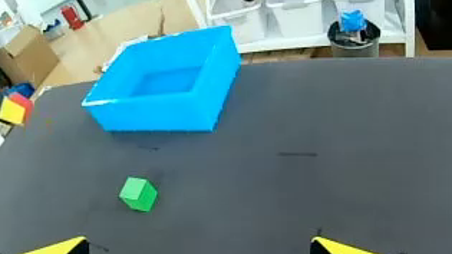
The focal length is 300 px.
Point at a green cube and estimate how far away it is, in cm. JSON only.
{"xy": [138, 194], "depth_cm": 34.8}
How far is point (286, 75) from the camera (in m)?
0.439
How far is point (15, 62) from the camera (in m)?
2.755
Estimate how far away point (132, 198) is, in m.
0.347
